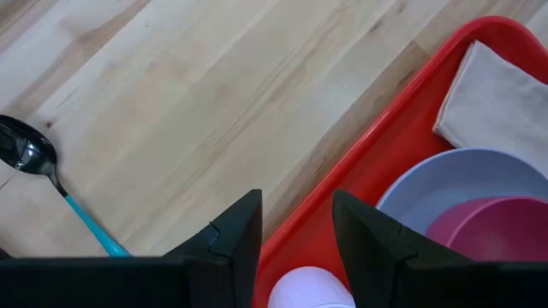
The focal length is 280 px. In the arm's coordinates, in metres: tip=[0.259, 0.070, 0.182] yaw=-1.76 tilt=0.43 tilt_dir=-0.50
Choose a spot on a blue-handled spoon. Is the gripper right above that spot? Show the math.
Blue-handled spoon: pixel (27, 151)
Going straight down, the gripper lands at: (262, 185)
Offset right in the image ≈ -0.216 m
Offset up in the image ≈ 0.035 m
Image right, in the arm's axes = (cos(yaw), sin(yaw)) = (cos(-1.76), sin(-1.76)) = (-0.188, -0.982)
Image up, in the arm's axes = (-sin(yaw), cos(yaw)) = (0.982, -0.188)
Move = offset right × image right + offset up × image up = -0.216 × (-0.188, -0.982) + 0.035 × (0.982, -0.188) = (0.075, 0.206) m
Target = tip + move = (0.259, 0.070) + (0.075, 0.206) = (0.334, 0.276) m
Distance to move = √(0.075² + 0.206²) = 0.219 m
Lined up (within 0.02 m)? 0.219 ≥ 0.02, so no
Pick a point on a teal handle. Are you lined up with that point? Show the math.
Teal handle: pixel (115, 249)
Going straight down, the gripper lands at: (262, 185)
Offset right in the image ≈ -0.147 m
Offset up in the image ≈ -0.062 m
Image right, in the arm's axes = (cos(yaw), sin(yaw)) = (cos(-1.76), sin(-1.76)) = (-0.188, -0.982)
Image up, in the arm's axes = (-sin(yaw), cos(yaw)) = (0.982, -0.188)
Move = offset right × image right + offset up × image up = -0.147 × (-0.188, -0.982) + (-0.062) × (0.982, -0.188) = (-0.033, 0.156) m
Target = tip + move = (0.259, 0.070) + (-0.033, 0.156) = (0.226, 0.226) m
Distance to move = √((-0.033)² + 0.156²) = 0.159 m
Lined up (within 0.02 m)? 0.159 ≥ 0.02, so no
